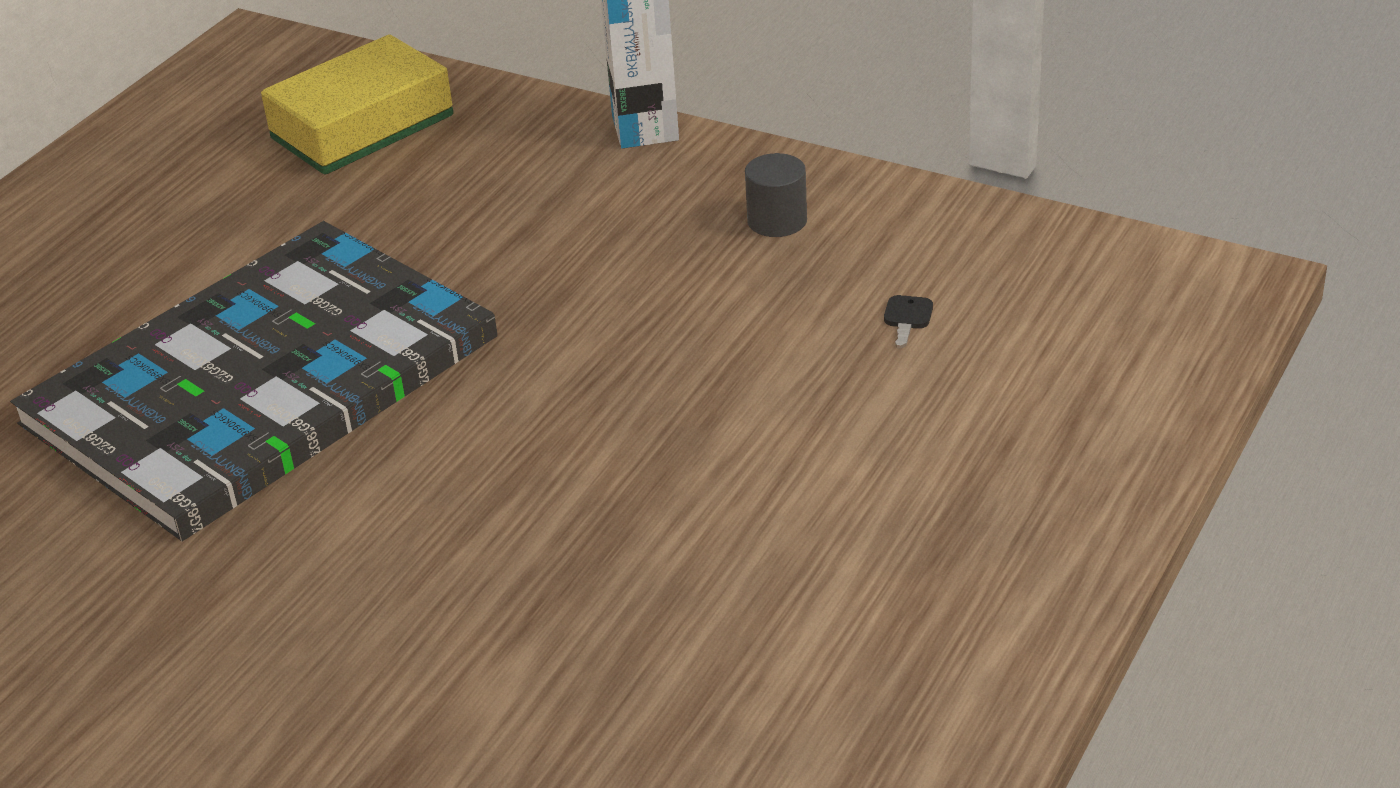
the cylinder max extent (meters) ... 0.05
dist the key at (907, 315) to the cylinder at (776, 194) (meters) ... 0.12
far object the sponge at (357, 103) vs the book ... sponge
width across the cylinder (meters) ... 0.04
